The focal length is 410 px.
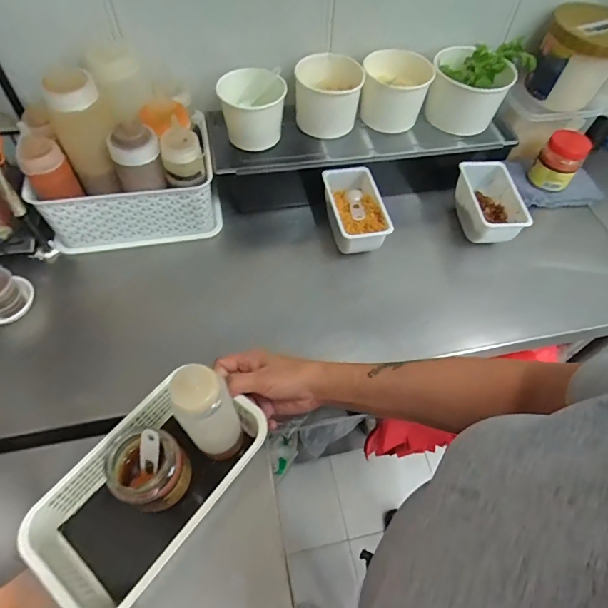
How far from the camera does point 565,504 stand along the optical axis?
0.699 feet

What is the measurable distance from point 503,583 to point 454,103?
64.8 centimetres

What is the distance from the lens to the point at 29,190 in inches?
21.14

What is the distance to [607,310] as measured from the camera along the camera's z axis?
1.967 feet

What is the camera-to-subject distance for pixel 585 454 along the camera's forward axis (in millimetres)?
230

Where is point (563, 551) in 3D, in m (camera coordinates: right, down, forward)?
(0.122, 0.117, 0.196)

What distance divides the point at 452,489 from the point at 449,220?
519 mm

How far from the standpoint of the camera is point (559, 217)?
708 mm

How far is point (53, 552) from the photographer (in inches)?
15.30

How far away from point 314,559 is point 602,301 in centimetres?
92.8

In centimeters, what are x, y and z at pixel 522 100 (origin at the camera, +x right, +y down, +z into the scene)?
(36.0, -33.4, 68.2)

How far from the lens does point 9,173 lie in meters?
0.518

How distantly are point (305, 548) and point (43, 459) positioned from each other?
802 mm

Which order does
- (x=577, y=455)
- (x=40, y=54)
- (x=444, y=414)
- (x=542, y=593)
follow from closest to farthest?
(x=542, y=593), (x=577, y=455), (x=444, y=414), (x=40, y=54)

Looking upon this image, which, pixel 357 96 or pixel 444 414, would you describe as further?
pixel 357 96

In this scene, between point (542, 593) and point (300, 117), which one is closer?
point (542, 593)

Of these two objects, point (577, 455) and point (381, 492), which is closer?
point (577, 455)

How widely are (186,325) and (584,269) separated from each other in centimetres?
62.8

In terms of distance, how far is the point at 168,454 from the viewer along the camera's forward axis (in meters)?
0.398

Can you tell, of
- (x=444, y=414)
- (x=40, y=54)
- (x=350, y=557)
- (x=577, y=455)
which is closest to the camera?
(x=577, y=455)

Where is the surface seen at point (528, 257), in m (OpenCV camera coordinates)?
(0.350, -0.072, 0.648)

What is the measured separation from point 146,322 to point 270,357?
0.279 metres

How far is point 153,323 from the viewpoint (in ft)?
2.132
